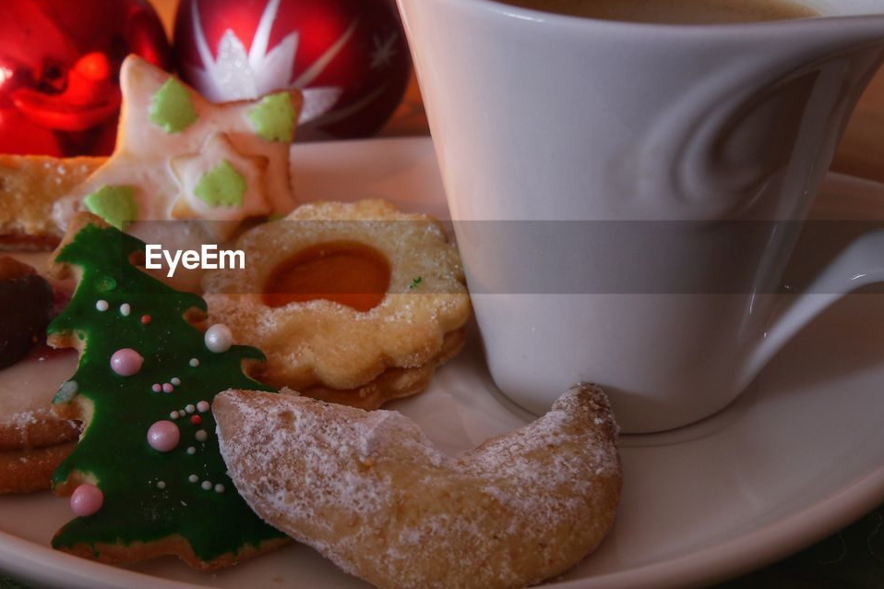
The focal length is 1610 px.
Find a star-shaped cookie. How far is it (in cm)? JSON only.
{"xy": [190, 155], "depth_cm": 33.8}
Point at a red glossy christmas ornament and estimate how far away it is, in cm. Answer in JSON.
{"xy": [41, 55], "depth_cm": 38.2}
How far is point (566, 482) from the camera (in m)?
0.260
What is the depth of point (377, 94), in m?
0.409
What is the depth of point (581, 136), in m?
0.252
